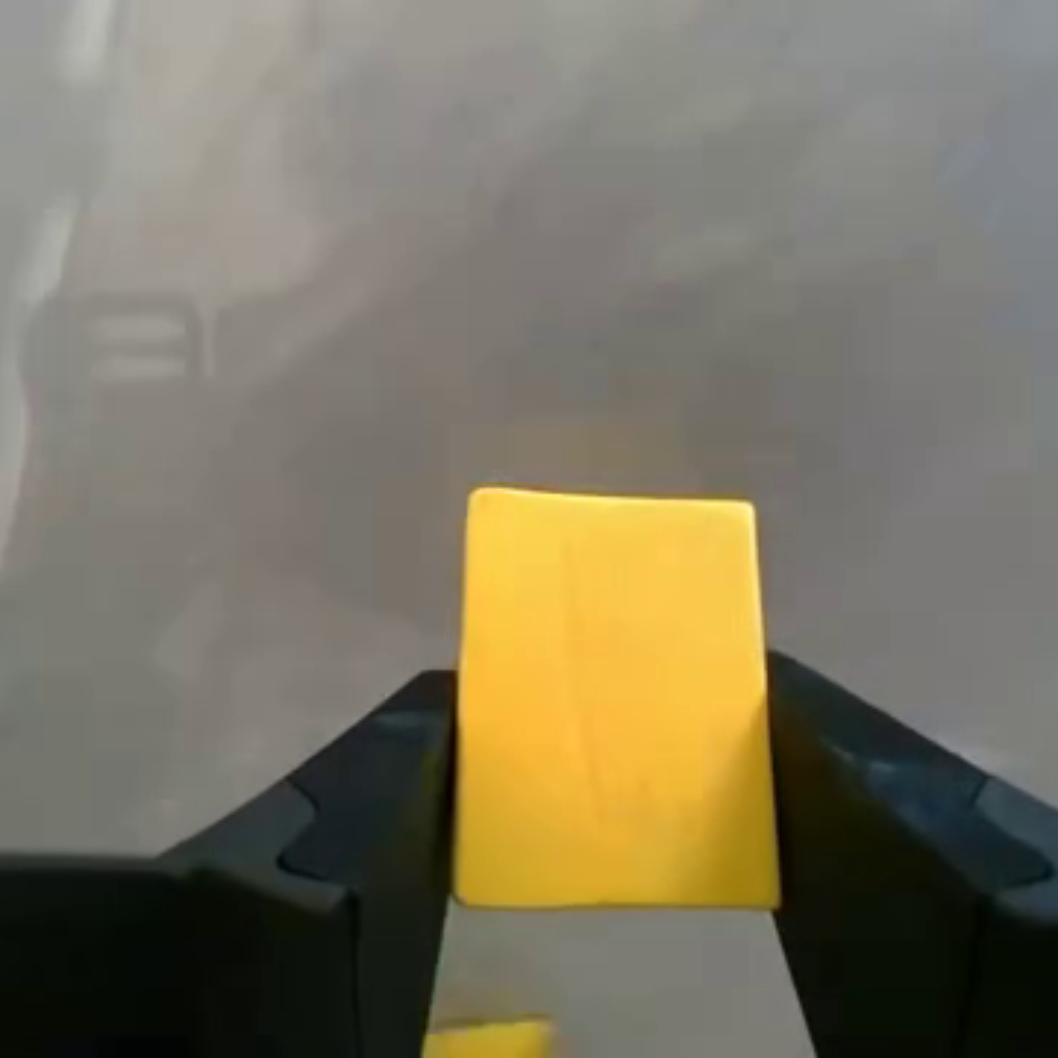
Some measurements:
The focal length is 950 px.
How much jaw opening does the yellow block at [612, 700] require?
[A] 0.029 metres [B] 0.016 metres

A

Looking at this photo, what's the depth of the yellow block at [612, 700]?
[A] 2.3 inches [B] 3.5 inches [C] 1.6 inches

B

